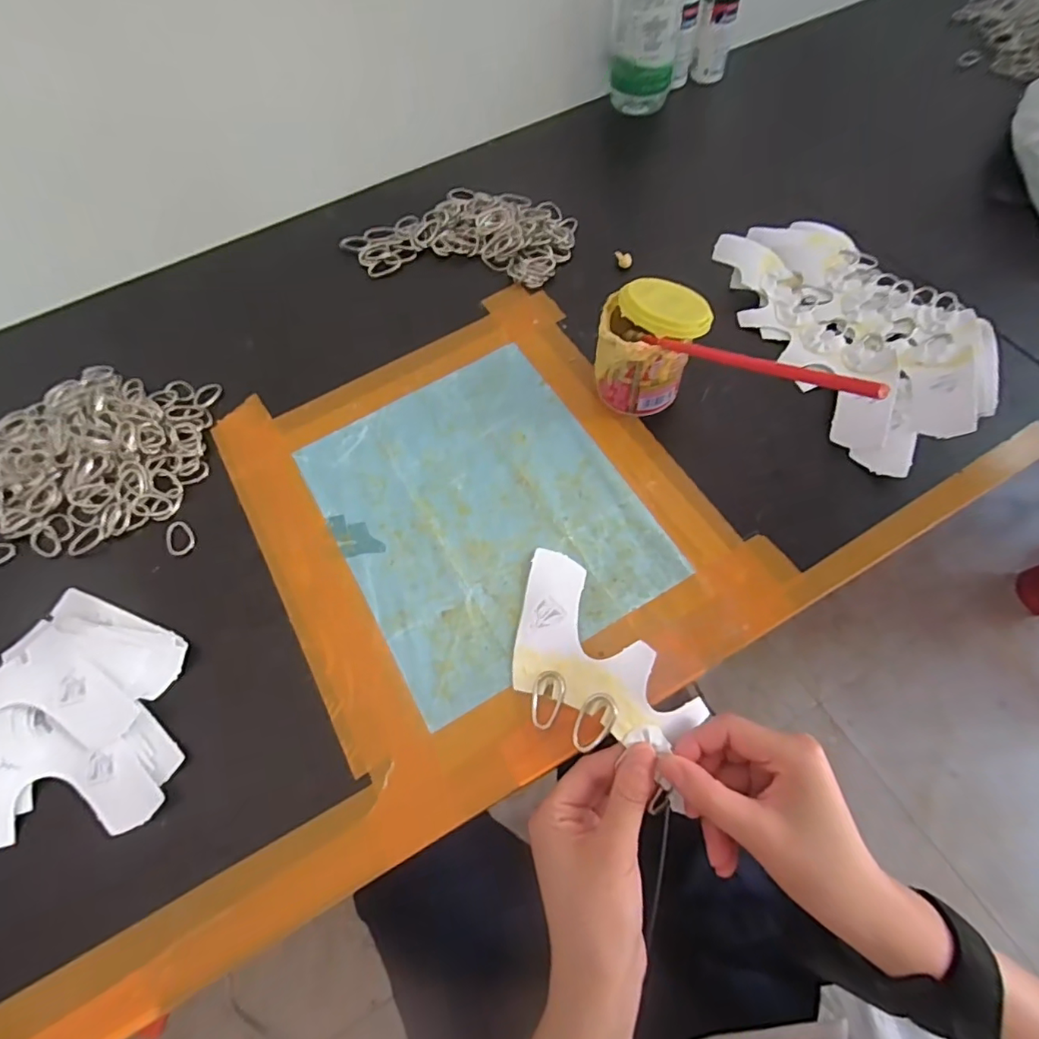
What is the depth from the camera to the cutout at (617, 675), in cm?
33.7
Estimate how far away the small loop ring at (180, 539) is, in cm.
41.4
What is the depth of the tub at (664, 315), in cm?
41.5
